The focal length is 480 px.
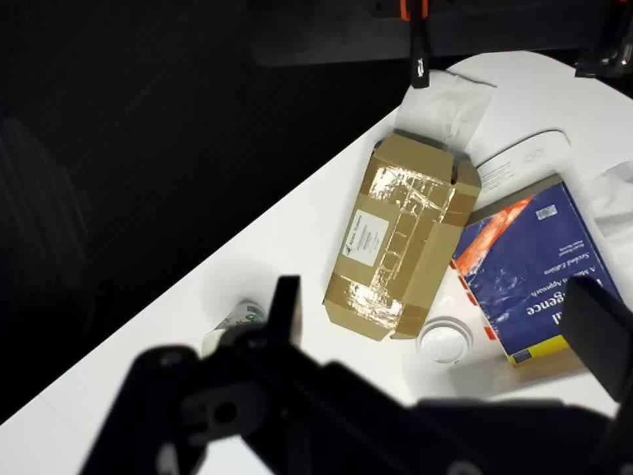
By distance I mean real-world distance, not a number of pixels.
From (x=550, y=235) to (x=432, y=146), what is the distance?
0.207 metres

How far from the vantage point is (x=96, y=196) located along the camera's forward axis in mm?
1777

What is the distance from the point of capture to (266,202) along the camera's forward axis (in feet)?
5.370

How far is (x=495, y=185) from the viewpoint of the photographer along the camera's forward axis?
0.685m

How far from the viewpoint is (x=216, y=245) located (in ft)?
5.686

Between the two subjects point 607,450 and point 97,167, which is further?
point 97,167

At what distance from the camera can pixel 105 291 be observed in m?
1.895

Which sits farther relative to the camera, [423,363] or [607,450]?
[423,363]

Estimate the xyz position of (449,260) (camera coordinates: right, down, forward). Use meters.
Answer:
(0.192, 0.034, 0.688)

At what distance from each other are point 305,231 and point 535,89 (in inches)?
15.46

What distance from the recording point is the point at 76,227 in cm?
183.5

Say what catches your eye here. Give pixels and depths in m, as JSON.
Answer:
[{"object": "round white lid", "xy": [444, 341], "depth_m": 0.782}]

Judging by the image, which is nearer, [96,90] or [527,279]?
[527,279]

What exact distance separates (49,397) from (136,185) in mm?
868

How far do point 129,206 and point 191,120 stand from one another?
0.404 metres

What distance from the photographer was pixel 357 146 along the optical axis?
0.721 meters

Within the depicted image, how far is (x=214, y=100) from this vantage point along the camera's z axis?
1568 millimetres

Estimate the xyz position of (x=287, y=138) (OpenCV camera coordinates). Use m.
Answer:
(-0.092, -0.317, 1.552)
